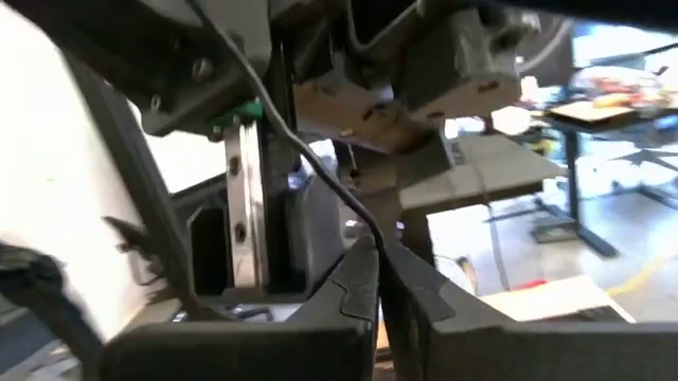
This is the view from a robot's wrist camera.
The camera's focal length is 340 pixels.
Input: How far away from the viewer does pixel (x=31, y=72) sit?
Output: roughly 2.14 meters
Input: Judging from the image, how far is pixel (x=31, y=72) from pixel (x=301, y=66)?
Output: roughly 2.93 meters
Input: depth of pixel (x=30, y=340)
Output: roughly 1.81 meters
